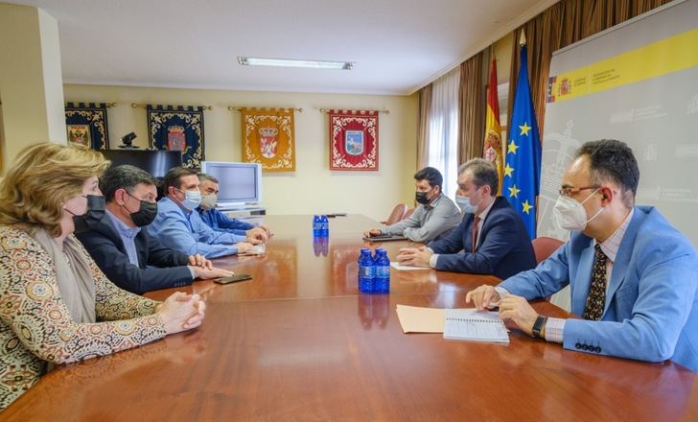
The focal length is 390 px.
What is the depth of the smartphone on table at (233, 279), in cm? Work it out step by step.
Edge pixels: (214, 282), (251, 276)
Real size: about 16.7 cm
Size in pixels = sqrt((251 - 214)^2 + (282 - 276)^2) = 37 px
Depth = focal length * real size / size in pixels = 390 * 16.7 / 37 = 176.0 cm
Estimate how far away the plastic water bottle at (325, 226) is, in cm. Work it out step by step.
Edge pixels: (325, 214), (324, 237)
Real size: about 17.3 cm
Size in pixels = sqrt((325 - 324)^2 + (237 - 214)^2) = 23 px
Depth = focal length * real size / size in pixels = 390 * 17.3 / 23 = 293.3 cm
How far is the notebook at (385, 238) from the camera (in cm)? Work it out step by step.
Edge pixels: (364, 239), (404, 237)
Real size: about 30.1 cm
Size in pixels = sqrt((404 - 364)^2 + (239 - 237)^2) = 40 px
Depth = focal length * real size / size in pixels = 390 * 30.1 / 40 = 293.5 cm
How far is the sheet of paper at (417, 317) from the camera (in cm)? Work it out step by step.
Edge pixels: (396, 315), (445, 320)
Real size: about 15.7 cm
Size in pixels = sqrt((445 - 396)^2 + (320 - 315)^2) = 49 px
Depth = focal length * real size / size in pixels = 390 * 15.7 / 49 = 125.0 cm
